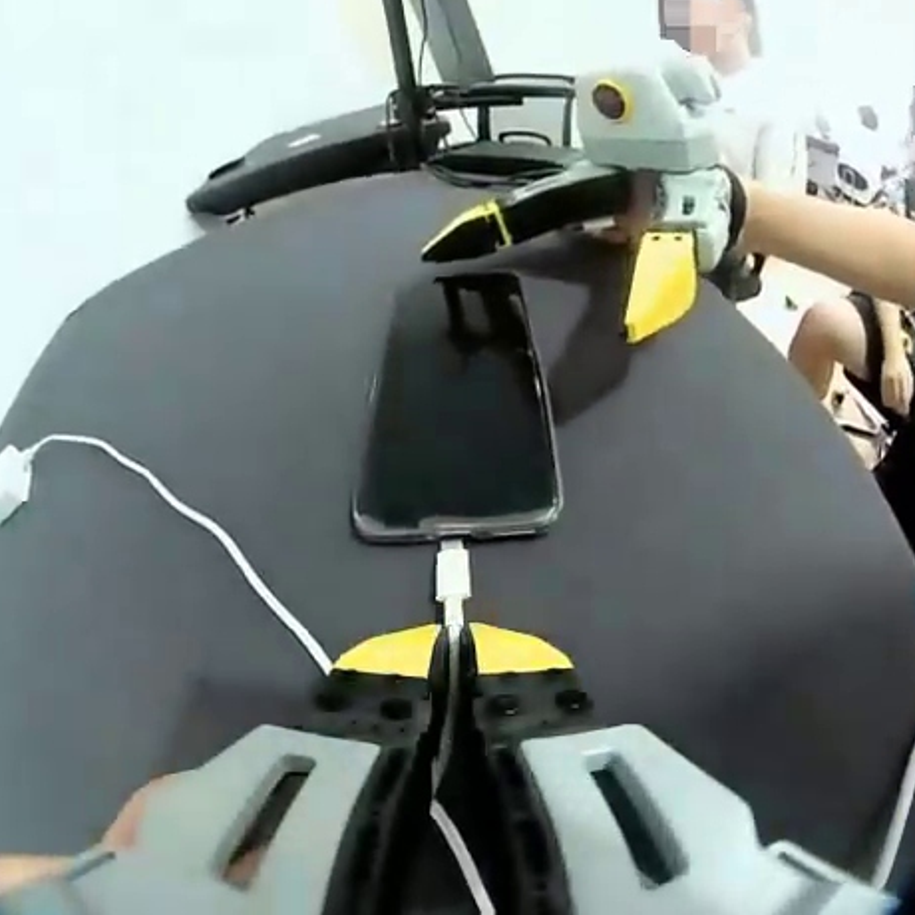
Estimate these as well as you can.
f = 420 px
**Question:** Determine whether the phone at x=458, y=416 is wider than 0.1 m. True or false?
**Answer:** False.

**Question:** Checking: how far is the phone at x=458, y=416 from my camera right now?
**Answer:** 17.6 cm.

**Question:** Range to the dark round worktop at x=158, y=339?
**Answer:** 28.1 cm.

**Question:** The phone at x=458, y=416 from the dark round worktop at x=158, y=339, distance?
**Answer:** 27.3 cm.

